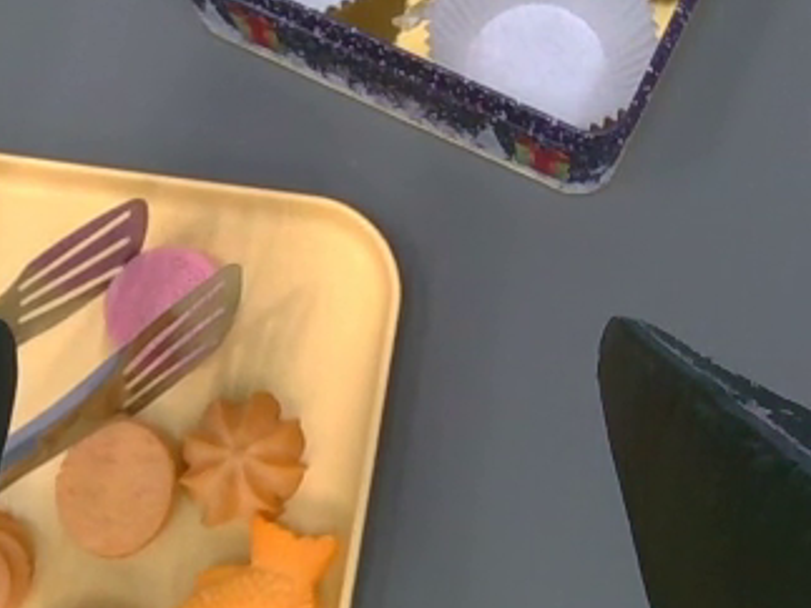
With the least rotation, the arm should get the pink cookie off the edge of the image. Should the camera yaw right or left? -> right
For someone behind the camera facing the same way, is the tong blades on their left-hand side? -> yes
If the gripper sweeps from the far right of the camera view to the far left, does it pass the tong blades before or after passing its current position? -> after
